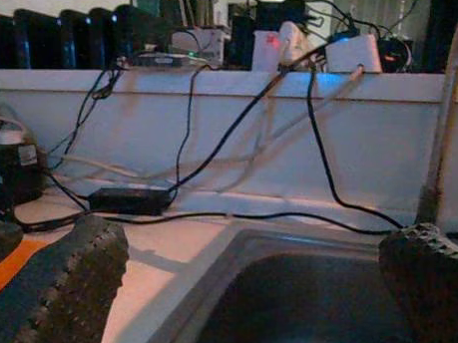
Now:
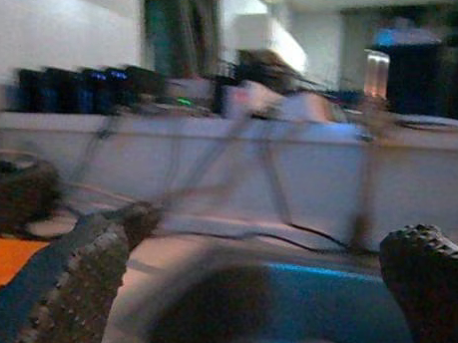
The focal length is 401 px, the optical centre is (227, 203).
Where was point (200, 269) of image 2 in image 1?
[234, 263]
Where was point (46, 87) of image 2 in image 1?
[18, 35]
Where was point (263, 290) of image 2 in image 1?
[310, 284]
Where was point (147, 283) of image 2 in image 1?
[171, 286]
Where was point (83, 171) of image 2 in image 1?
[74, 139]
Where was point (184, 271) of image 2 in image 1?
[216, 267]
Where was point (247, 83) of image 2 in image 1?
[282, 24]
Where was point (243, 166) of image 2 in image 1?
[278, 130]
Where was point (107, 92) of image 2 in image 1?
[99, 40]
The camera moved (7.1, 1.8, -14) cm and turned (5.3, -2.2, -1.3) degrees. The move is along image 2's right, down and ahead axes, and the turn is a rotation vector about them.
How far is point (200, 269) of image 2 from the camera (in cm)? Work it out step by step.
Same point in image 1: (234, 263)
Lens distortion: small
Corrected for the turn = (234, 263) rotated by (-5.3, 2.2, 1.3) degrees = (248, 302)
Parallax in x = 248 - 200 = 48 px
Pixels from centre = 248 - 227 = 21 px
Depth = (focal length · move right - pixels from centre · move ahead) / parallax = (401 · 7.1 - 21 · (-14)) / 48 = (2847.1 - (-294)) / 48 = 3141.1 / 48 = 65.4 cm
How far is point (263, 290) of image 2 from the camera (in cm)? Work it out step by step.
Same point in image 1: (310, 284)
Lens distortion: small
Corrected for the turn = (310, 284) rotated by (-5.3, 2.2, 1.3) degrees = (326, 326)
Parallax in x = 326 - 263 = 63 px
Pixels from centre = 326 - 227 = 99 px
Depth = (focal length · move right - pixels from centre · move ahead) / parallax = (401 · 7.1 - 99 · (-14)) / 63 = (2847.1 - (-1386)) / 63 = 4233.1 / 63 = 67.2 cm
